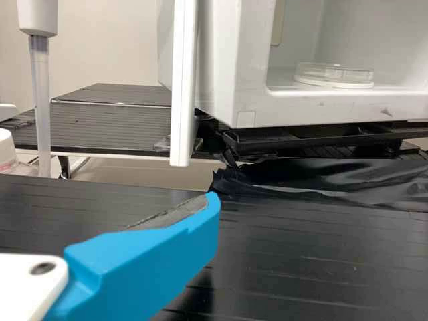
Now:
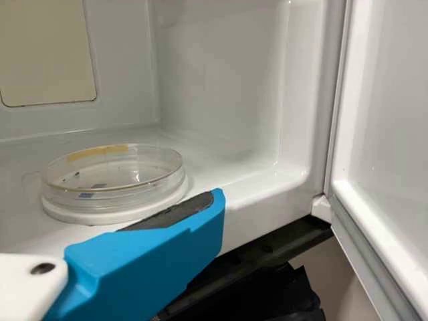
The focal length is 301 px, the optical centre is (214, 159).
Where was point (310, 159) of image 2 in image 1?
out of view
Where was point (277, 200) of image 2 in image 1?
[422, 96]
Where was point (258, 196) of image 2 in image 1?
[413, 90]
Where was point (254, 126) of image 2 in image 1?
[404, 61]
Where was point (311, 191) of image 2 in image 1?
out of view
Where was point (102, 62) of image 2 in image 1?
[284, 20]
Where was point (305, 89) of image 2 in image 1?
out of view
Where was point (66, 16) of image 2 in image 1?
out of view
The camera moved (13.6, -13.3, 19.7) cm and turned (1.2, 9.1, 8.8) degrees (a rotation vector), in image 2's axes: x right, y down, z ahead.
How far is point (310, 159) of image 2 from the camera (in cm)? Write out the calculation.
Match in image 1: out of view, so can't triangulate
Depth by eye ≈ 21.8 cm
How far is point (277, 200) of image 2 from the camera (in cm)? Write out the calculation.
Match in image 1: (422, 96)
Lens distortion: small
With the camera's turn undone = (422, 96) rotated by (-1.2, -9.1, -8.8) degrees = (347, 83)
Disparity in y = 83 − 200 = -117 px
Pixels from centre = 83 − 159 = -76 px
Depth = (focal length × move down − pixels from centre × move ahead) / disparity = (301 × (-13.3) − (-76) × 19.7) / (-117) = (-4003.3 − (-1497.2)) / (-117) = -2506.1 / (-117) = 21.4 cm
